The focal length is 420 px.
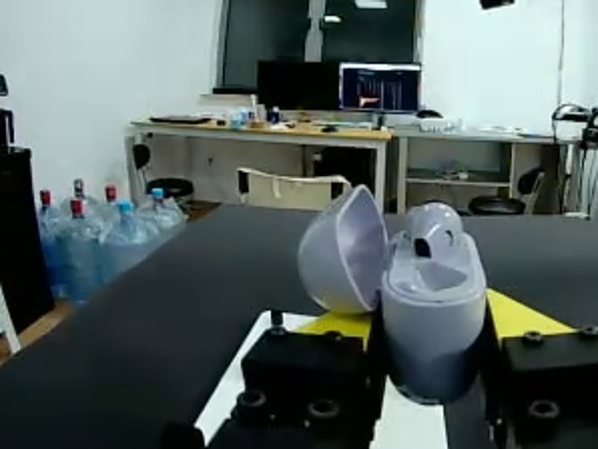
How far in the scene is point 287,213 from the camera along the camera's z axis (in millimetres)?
740

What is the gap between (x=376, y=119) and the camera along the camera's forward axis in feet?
8.619

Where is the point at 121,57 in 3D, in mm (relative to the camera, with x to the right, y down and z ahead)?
(-1183, -944, 2364)

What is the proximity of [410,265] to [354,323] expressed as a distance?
0.067ft

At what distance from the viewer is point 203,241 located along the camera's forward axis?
603 millimetres

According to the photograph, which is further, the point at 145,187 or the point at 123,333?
the point at 145,187

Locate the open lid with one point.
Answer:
[342,249]

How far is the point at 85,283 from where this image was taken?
172.2cm

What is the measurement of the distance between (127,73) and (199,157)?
0.828m

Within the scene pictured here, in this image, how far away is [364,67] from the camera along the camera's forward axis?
8.311ft

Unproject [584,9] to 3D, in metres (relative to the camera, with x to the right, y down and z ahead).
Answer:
(1.934, -1.473, 2.147)

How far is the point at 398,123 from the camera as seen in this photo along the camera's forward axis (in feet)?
8.408

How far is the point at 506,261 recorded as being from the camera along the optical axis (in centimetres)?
50.2

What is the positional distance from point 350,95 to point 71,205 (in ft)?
5.931

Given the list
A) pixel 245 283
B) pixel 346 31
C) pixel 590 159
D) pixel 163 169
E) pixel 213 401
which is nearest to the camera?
pixel 213 401

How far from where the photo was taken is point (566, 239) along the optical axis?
0.554m

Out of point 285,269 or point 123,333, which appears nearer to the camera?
point 123,333

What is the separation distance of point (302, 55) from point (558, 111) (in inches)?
71.85
